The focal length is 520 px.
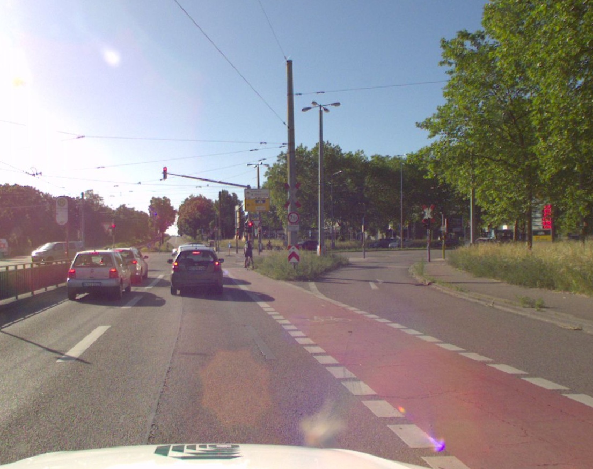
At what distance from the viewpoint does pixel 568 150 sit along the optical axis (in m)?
24.2

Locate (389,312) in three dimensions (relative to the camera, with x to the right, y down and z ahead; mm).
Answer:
(1969, 1760, 12493)

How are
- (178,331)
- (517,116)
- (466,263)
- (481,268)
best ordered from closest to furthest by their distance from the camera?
(178,331)
(481,268)
(466,263)
(517,116)

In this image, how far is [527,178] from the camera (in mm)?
33377

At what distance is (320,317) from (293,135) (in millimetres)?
16055

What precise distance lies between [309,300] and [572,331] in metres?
6.47

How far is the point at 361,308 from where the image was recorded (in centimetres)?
1310

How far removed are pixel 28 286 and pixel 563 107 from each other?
21.2 metres

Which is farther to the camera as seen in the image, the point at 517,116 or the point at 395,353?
the point at 517,116

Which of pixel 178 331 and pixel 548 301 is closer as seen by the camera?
pixel 178 331

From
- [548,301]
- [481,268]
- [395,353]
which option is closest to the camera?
[395,353]

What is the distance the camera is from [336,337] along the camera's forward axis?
892cm

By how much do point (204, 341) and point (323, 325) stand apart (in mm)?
2845

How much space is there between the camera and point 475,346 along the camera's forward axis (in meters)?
8.53

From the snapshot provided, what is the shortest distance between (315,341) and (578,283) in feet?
32.7

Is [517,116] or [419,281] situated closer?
[419,281]

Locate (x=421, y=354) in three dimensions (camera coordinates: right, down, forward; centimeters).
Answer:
(163, 164, 770)

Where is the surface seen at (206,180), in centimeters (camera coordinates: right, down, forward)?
(-692, -401, 3837)

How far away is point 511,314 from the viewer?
12648 mm

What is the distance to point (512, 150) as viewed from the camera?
34752 mm

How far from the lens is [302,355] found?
7363 mm

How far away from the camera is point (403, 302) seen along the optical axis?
14.8m

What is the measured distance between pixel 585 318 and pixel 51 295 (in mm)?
13728
